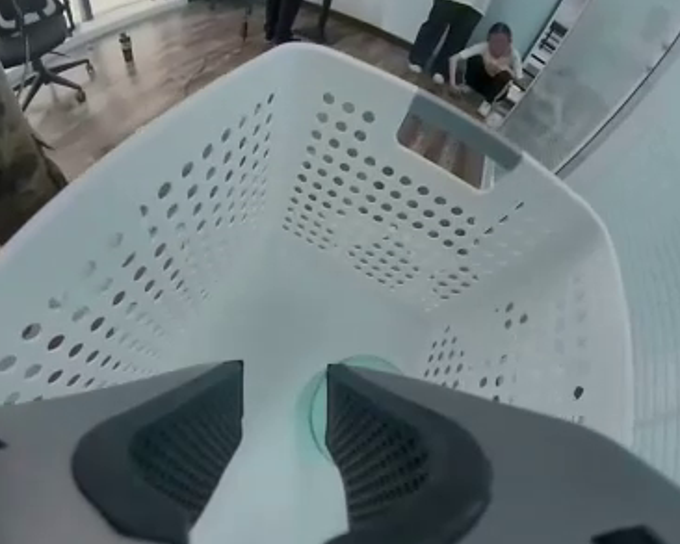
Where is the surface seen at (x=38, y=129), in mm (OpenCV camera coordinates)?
(-1800, -813, 956)

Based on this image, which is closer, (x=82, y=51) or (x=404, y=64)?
(x=82, y=51)

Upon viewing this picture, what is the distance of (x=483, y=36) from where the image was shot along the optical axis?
6.396 feet

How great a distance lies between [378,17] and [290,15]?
105.4cm

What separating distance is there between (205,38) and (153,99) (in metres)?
0.946

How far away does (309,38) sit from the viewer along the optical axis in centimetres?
197.3

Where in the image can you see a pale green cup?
(318, 413)

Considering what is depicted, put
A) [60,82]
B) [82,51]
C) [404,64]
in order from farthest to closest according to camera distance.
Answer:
[404,64] → [82,51] → [60,82]

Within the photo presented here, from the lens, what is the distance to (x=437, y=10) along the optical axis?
1.827 meters

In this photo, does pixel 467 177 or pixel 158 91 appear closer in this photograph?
pixel 158 91

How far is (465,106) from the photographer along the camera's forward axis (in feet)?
7.251

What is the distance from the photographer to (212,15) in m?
1.812

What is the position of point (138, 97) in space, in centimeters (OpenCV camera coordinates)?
(-120.6, -104.7, 122.1)

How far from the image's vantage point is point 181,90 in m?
1.325

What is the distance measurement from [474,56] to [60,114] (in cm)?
327.6

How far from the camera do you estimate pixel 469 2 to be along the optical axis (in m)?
1.740

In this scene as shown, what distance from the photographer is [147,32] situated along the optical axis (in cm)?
150.9

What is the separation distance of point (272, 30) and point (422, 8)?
1455mm
